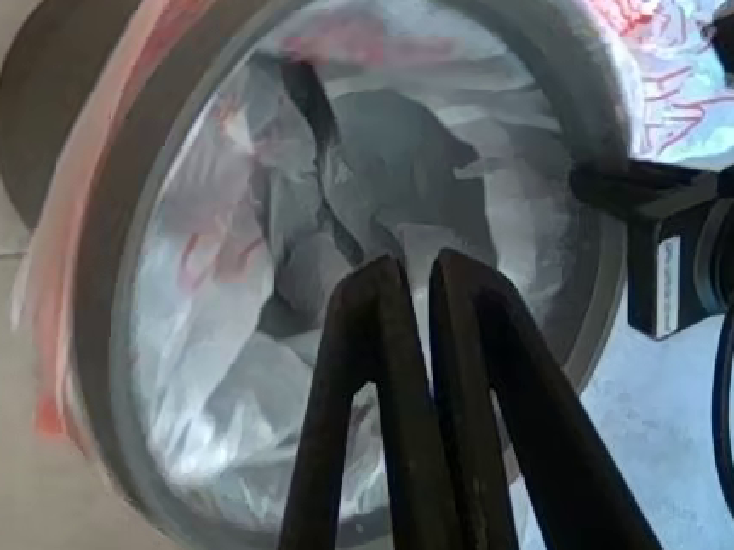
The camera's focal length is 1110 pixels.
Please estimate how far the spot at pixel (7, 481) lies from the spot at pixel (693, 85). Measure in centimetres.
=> 51.5 centimeters
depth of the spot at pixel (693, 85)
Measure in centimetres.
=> 74.2 centimeters
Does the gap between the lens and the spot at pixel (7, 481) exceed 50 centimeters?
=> yes
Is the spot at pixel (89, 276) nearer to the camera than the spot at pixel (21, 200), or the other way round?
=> the spot at pixel (89, 276)
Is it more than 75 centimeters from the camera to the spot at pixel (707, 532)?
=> yes
